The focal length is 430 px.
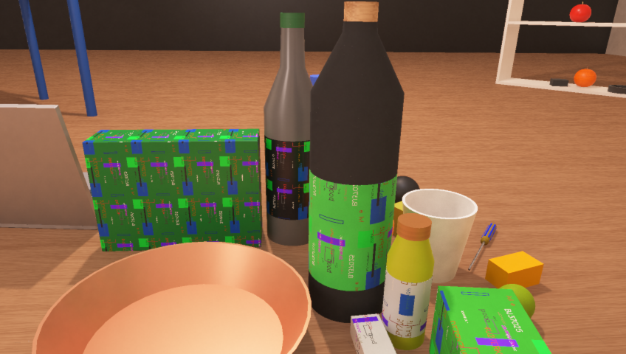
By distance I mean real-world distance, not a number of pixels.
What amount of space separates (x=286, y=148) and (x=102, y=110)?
1.067 metres

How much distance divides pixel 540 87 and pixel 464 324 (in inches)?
73.71

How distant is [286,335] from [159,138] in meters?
0.289

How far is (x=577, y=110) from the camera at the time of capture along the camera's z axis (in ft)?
4.849

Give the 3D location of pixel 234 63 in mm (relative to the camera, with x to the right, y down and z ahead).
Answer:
(-483, -696, 2645)

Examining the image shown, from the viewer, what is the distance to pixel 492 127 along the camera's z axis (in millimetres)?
1239

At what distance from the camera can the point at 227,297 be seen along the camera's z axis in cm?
47.9

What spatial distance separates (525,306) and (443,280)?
0.337ft

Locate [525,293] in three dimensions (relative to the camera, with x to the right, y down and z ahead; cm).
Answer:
(21.6, 11.9, 43.7)

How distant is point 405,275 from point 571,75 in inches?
96.08

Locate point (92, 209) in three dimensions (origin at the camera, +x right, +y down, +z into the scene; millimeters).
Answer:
(-310, 45, 607)

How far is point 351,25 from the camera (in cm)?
37.4

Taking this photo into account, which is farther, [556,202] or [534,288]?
[556,202]

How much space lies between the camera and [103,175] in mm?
536

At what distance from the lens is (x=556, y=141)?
1.103 meters

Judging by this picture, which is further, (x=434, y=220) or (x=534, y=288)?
(x=534, y=288)

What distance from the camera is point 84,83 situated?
4.131 ft

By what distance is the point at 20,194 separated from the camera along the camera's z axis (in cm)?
59.5

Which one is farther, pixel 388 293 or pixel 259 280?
pixel 259 280

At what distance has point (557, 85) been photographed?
1895mm

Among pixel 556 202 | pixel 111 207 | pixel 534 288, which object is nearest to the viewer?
pixel 534 288

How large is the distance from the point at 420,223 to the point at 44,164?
0.486 metres

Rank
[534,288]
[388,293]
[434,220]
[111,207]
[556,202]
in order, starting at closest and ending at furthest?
[388,293] < [434,220] < [534,288] < [111,207] < [556,202]
